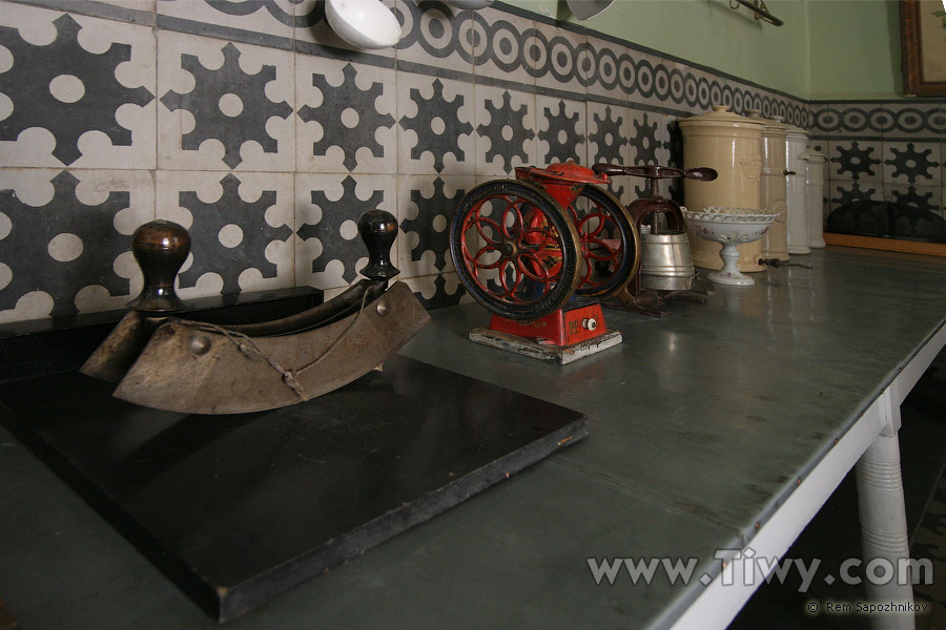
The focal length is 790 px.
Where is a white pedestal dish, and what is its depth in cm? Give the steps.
Position in the image: (729, 235)
Edges: (726, 208), (737, 285)
Size in pixels = sqrt((737 - 726)^2 + (285 - 208)^2) = 78 px
Real size: about 17.7 cm
Distance from the camera = focal length * real size / size in pixels = 790 * 17.7 / 78 = 179.3 cm
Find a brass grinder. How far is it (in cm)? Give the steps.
Position in the image: (659, 237)
Edges: (657, 166), (661, 313)
Size in pixels = sqrt((661 - 657)^2 + (313 - 166)^2) = 147 px
Real size: about 28.6 cm
Distance from the camera = focal length * real size / size in pixels = 790 * 28.6 / 147 = 153.7 cm
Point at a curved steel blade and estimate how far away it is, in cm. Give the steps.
Position in the image: (268, 361)
Edges: (114, 393), (429, 317)
Size in pixels = sqrt((429 - 114)^2 + (393 - 317)^2) = 324 px
Real size: about 36.6 cm
Distance from the camera = focal length * real size / size in pixels = 790 * 36.6 / 324 = 89.2 cm
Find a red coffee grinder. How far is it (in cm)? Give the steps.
Position in the image: (545, 258)
Edges: (532, 168), (559, 361)
Size in pixels = sqrt((559 - 532)^2 + (361 - 168)^2) = 195 px
Real size: about 30.7 cm
Distance from the camera = focal length * real size / size in pixels = 790 * 30.7 / 195 = 124.4 cm
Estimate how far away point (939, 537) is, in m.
1.685
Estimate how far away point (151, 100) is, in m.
1.137
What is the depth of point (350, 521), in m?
0.725
